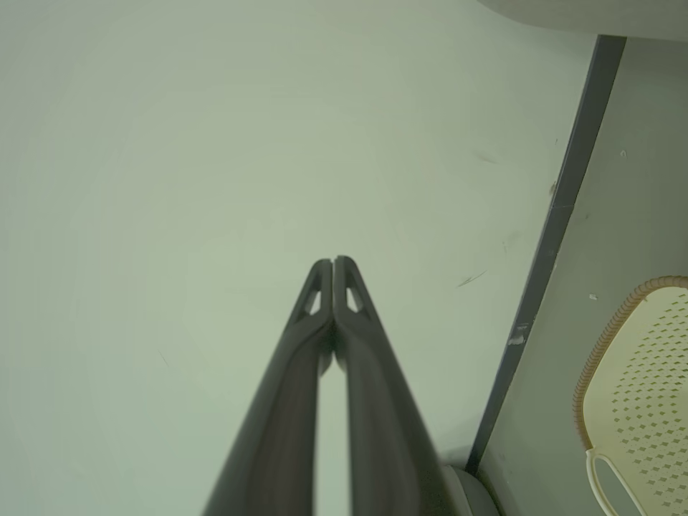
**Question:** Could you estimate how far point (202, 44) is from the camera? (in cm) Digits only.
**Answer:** 41.6

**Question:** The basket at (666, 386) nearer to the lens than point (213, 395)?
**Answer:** yes

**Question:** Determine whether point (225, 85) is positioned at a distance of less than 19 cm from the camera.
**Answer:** no

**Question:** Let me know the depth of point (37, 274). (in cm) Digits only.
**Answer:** 54.4

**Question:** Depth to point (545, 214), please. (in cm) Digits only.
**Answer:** 65.6

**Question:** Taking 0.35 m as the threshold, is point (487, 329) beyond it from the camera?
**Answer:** yes

